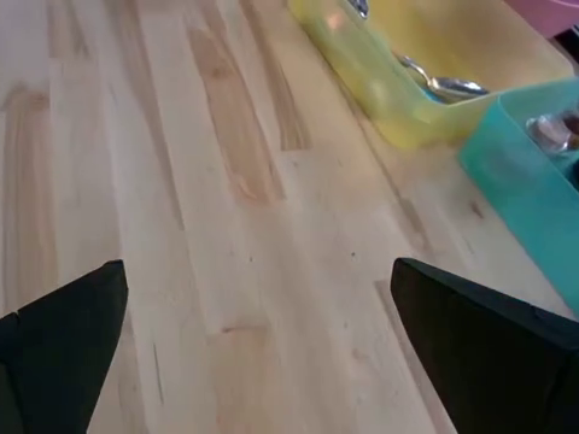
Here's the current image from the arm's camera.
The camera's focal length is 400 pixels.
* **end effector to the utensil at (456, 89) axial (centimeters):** 32.2
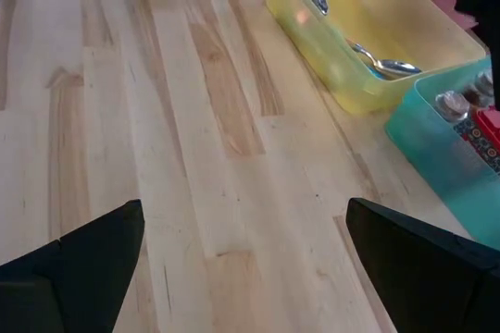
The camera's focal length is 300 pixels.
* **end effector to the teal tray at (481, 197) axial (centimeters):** 17.5
